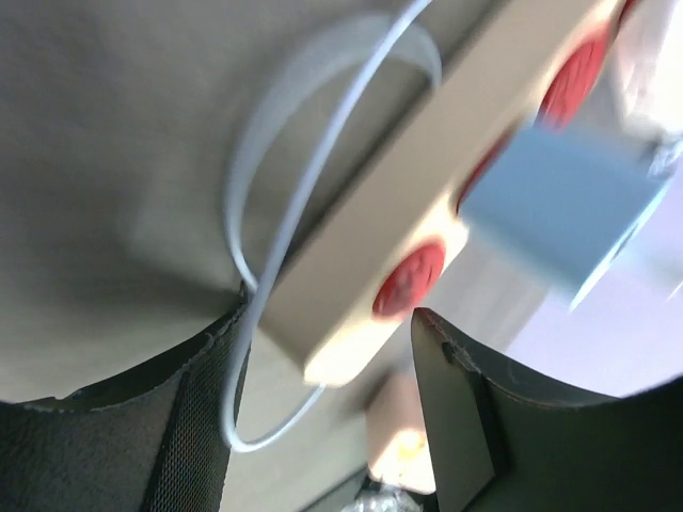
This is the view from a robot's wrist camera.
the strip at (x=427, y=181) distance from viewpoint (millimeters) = 127
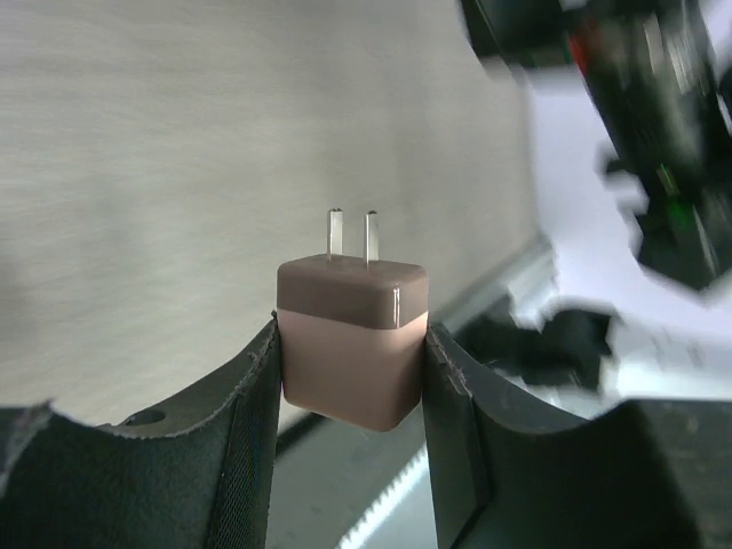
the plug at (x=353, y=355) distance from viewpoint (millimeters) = 120
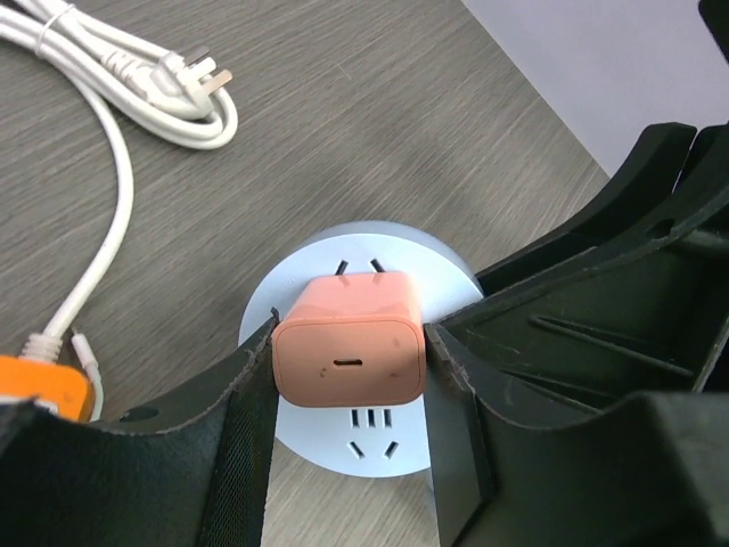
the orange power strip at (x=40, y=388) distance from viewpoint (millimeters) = 171
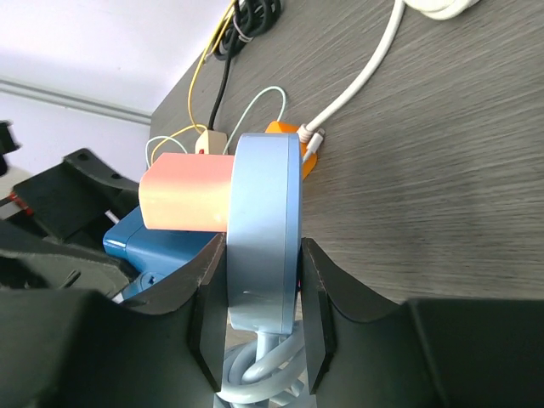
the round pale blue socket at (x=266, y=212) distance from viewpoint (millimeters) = 126
